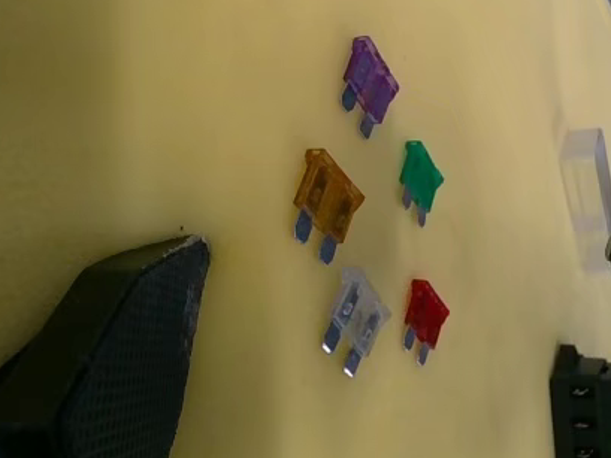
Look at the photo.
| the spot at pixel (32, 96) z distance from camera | 7.7 centimeters. |
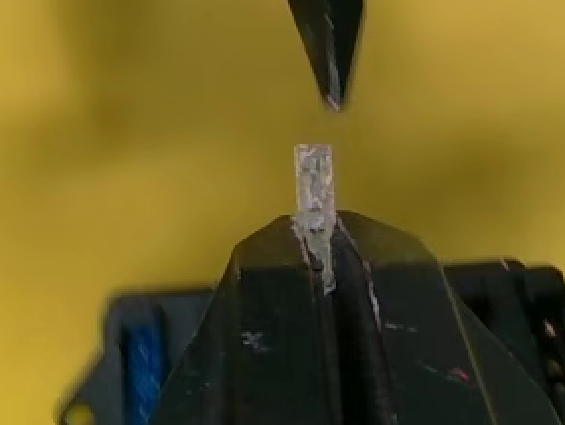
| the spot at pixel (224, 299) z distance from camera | 7.2 centimeters. |
